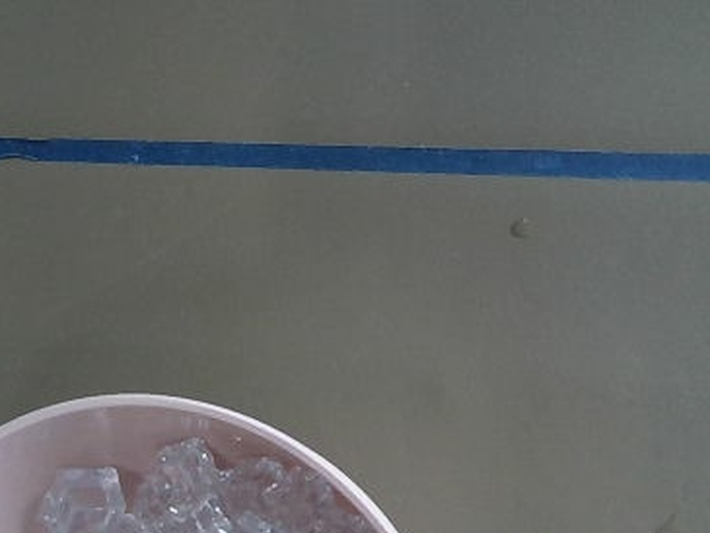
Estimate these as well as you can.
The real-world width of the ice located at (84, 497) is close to 0.03 m.
